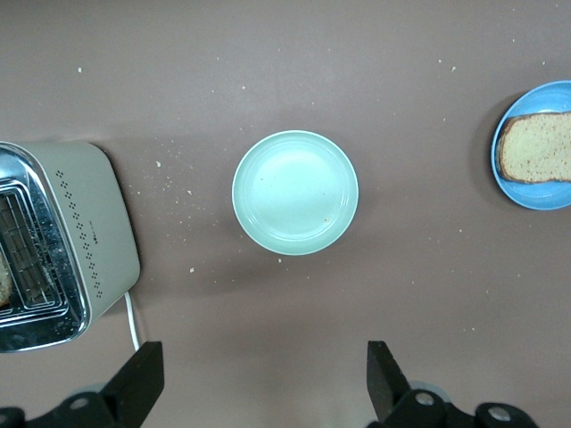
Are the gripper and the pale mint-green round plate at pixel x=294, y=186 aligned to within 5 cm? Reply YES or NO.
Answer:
NO
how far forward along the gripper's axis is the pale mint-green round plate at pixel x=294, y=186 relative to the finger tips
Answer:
Approx. 40.5 cm.
